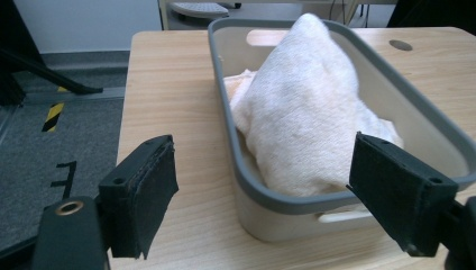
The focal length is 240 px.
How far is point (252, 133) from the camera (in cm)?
22.2
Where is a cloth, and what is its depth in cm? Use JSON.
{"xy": [305, 113], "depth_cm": 18.1}
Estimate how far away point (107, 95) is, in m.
1.206
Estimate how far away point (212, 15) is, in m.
1.774
